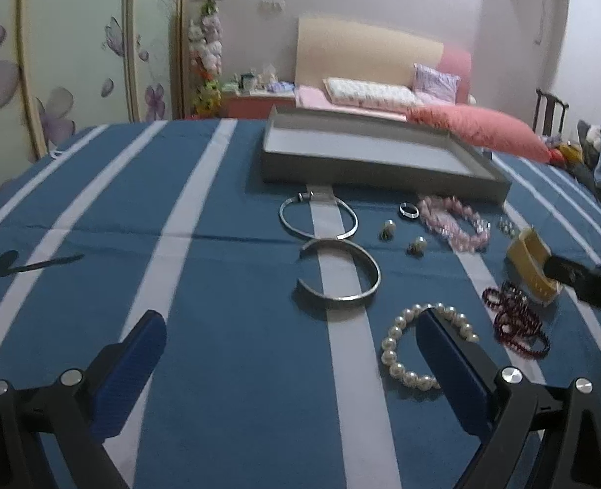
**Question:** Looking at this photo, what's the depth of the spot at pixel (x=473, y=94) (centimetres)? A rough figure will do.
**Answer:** 215 centimetres

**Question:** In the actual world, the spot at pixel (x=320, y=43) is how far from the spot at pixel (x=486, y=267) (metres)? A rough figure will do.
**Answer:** 2.20 metres

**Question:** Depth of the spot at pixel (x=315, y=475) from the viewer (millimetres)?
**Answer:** 115 millimetres

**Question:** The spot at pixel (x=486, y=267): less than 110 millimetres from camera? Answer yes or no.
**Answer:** no

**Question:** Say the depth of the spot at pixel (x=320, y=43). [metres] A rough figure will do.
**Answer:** 1.86 metres

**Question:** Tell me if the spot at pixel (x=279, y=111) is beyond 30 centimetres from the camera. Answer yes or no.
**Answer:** yes

